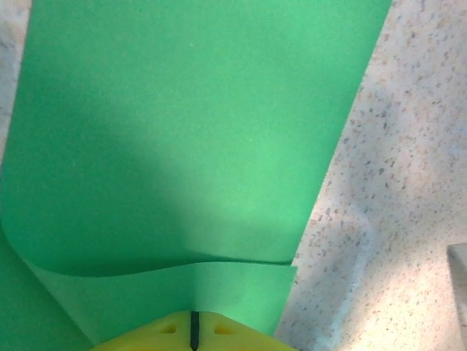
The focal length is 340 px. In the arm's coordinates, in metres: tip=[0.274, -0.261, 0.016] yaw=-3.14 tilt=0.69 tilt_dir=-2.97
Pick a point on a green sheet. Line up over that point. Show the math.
Green sheet: at (177, 125)
Where the gripper would land: (181, 317)
Error right in the picture: about -0.001 m
Error up in the picture: about 0.055 m
Picture right, in the arm's axes = (cos(yaw), sin(yaw)) = (cos(-3.14), sin(-3.14)) = (-1.000, -0.002)
Picture up, in the arm's axes = (-sin(yaw), cos(yaw)) = (0.002, -1.000)
Move = error right * picture right + error up * picture up = -0.001 * (-1.000, -0.002) + 0.055 * (0.002, -1.000) = (0.001, -0.055) m
Target = tip + move = (0.274, -0.261) + (0.001, -0.055) = (0.275, -0.316) m
Length of the move = sqrt(0.001^2 + (-0.055)^2) = 0.055 m
Already lined up (within 0.02 m)? 0.055 >= 0.02, so no
